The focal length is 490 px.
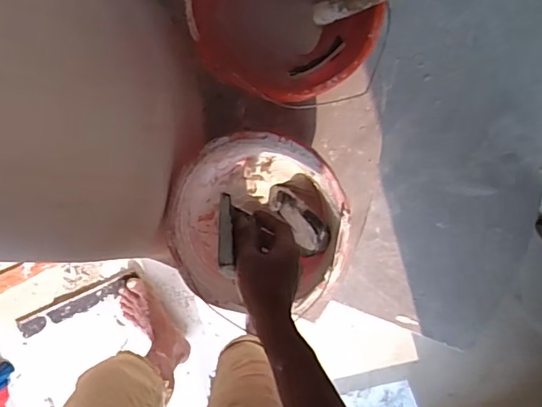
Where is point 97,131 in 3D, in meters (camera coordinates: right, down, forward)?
(-0.179, -0.074, 0.503)

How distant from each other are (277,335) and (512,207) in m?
0.665

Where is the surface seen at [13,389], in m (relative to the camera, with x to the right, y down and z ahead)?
(-0.689, 0.497, 1.303)

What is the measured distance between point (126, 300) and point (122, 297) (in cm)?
1.1

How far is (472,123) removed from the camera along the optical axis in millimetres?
921

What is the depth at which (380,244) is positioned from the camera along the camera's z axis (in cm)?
96.9

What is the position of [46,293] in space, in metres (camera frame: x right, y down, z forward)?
(-0.572, 0.229, 1.241)

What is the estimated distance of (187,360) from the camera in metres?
1.266

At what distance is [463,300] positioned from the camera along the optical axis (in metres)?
1.060

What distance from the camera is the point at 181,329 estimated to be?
4.001 feet

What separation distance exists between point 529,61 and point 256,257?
66.6 centimetres

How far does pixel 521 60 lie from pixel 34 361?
4.364 feet

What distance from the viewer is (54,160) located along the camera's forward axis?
444 mm

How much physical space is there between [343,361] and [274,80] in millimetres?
813

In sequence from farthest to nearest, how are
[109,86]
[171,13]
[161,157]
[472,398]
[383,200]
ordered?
[472,398]
[383,200]
[171,13]
[161,157]
[109,86]

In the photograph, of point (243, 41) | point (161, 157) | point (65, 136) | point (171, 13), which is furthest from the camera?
point (171, 13)

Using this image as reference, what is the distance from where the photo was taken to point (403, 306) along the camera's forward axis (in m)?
0.974

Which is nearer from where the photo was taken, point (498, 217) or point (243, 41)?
point (243, 41)

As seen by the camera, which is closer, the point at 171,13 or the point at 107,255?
the point at 107,255

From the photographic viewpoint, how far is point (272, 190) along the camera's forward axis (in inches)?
29.35

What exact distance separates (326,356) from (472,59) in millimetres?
772

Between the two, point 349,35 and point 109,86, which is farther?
point 349,35

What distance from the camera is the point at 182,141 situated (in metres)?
0.685
